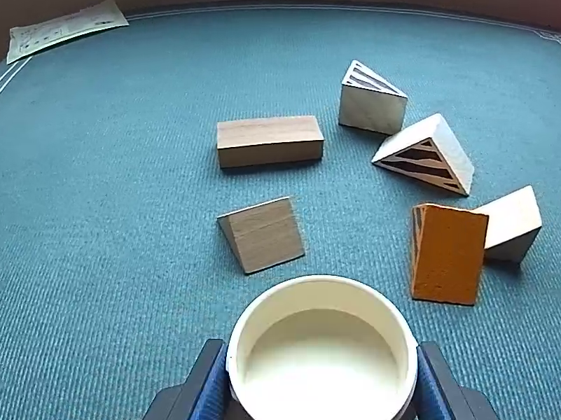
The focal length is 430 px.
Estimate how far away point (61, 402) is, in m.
0.134
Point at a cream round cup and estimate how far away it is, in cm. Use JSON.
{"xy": [319, 361], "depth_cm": 12.1}
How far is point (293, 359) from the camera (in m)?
0.121
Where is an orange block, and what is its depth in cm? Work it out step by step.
Location: (448, 238)
Edges: (439, 302), (451, 207)
Size in the image = sqrt((451 - 439)^2 + (302 - 207)^2) = 96 px
True size ≈ 4.1 cm
Distance = focal length * true size / size in the image = 430 * 4.1 / 96 = 18.4 cm
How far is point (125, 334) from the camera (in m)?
0.159
